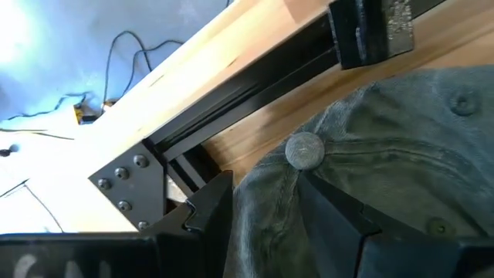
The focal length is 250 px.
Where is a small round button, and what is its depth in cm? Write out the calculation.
Location: (304, 149)
Endpoints: (285, 150), (324, 150)
Size in pixels = 324 - 285 = 39 px
Actual size ~ 1.6 cm
Depth = focal length * actual size / size in pixels = 250 * 1.6 / 39 = 10.3 cm
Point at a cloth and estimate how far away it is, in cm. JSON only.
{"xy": [404, 151], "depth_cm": 10.3}
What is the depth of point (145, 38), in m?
1.093
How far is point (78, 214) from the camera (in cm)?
24.7
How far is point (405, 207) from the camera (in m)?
0.107
